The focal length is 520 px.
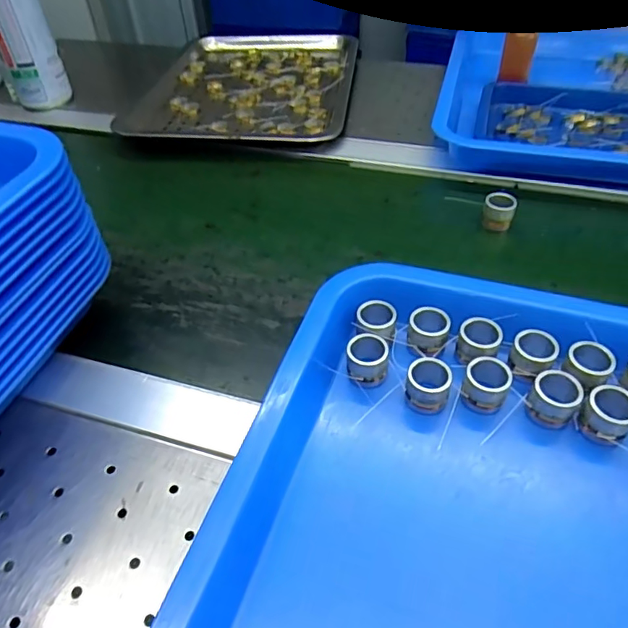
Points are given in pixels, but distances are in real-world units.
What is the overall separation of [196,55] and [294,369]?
2.088ft

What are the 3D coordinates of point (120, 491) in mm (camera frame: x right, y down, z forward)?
(-104, 96, 279)

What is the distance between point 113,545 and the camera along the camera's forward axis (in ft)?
0.859

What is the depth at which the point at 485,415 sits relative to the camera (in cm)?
29.9

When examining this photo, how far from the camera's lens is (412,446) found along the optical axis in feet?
0.944

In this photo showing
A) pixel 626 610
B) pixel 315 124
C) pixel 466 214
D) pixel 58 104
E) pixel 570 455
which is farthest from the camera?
pixel 58 104

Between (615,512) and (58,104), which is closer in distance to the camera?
(615,512)

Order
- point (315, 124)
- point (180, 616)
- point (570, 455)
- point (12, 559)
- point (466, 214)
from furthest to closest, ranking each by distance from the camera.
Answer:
point (315, 124) → point (466, 214) → point (570, 455) → point (12, 559) → point (180, 616)

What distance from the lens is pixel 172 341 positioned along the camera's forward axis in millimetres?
362

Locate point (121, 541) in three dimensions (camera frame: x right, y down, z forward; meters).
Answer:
(-0.098, 0.116, 0.263)

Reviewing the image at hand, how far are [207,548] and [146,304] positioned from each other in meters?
0.209

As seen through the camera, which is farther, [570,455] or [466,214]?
[466,214]

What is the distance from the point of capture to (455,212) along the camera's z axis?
0.457m

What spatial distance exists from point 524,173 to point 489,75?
22.2cm

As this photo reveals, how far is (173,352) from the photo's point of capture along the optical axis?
1.166 feet

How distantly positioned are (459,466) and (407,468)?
0.090 feet

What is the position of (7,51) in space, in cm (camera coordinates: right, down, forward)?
(-34.4, -29.5, 58.0)

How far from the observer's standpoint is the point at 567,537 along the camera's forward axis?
0.251m

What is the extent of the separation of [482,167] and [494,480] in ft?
1.096

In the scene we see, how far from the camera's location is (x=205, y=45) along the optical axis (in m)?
0.746

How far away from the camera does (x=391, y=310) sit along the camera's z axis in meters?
0.330

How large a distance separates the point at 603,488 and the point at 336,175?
1.159 ft

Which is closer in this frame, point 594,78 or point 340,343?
point 340,343
